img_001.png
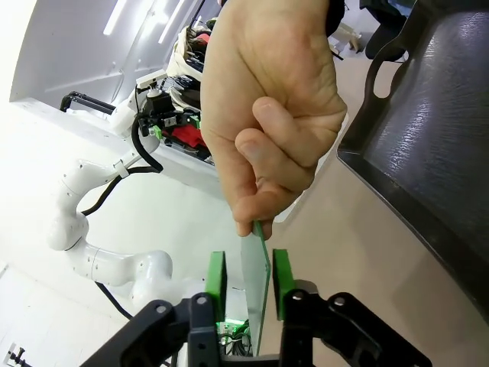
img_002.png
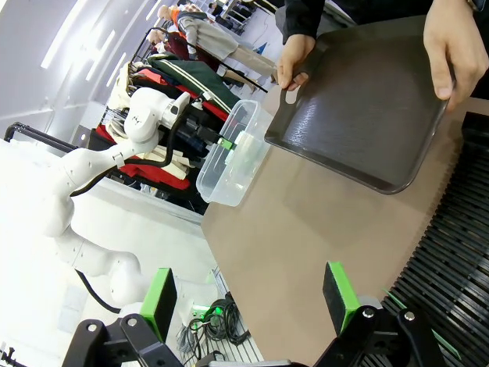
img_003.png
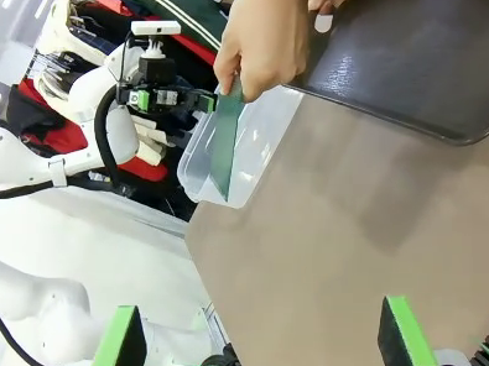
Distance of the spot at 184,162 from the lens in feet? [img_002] 6.6
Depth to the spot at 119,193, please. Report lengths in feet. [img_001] 5.9
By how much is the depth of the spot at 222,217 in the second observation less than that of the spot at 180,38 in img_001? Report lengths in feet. 2.2
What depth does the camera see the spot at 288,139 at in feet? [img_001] 0.5
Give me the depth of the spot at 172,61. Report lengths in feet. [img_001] 5.4
